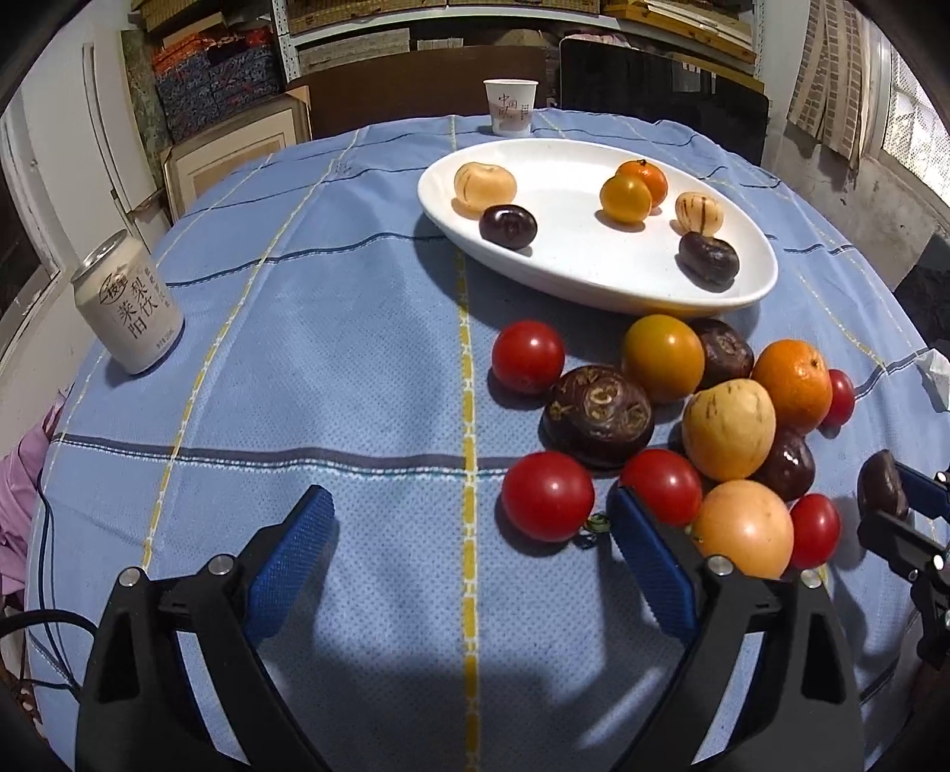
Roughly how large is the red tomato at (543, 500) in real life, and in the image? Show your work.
Real size ≈ 2.9 cm
Edge pixels: (520, 533), (573, 459)
Size in pixels = √((573 − 520)² + (533 − 459)²) = 91 px
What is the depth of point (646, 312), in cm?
14.6
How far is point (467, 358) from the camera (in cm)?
16.7
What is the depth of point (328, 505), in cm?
11.2
